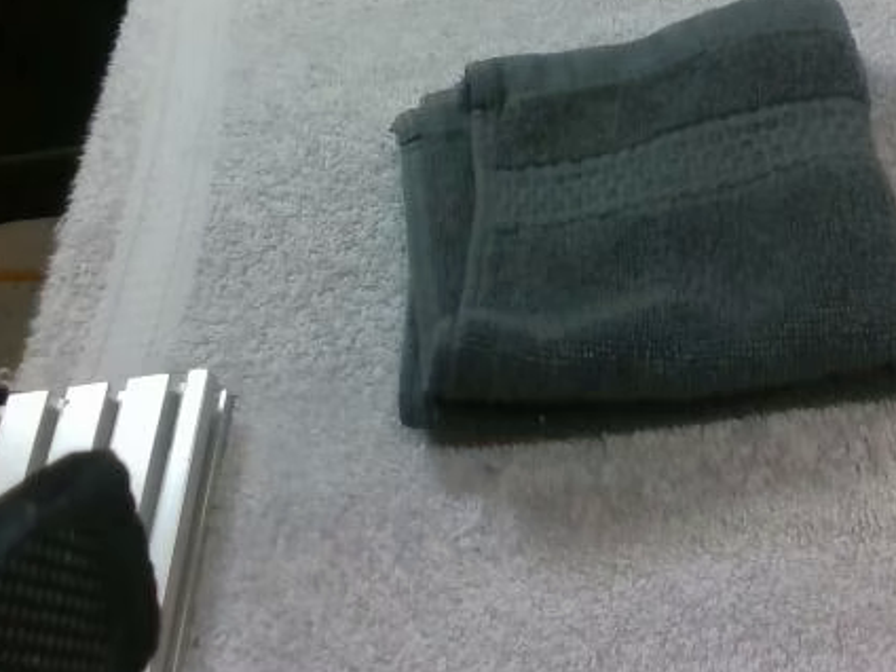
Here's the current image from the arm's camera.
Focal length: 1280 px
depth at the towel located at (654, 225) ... 34 centimeters
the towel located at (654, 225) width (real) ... 13 centimeters
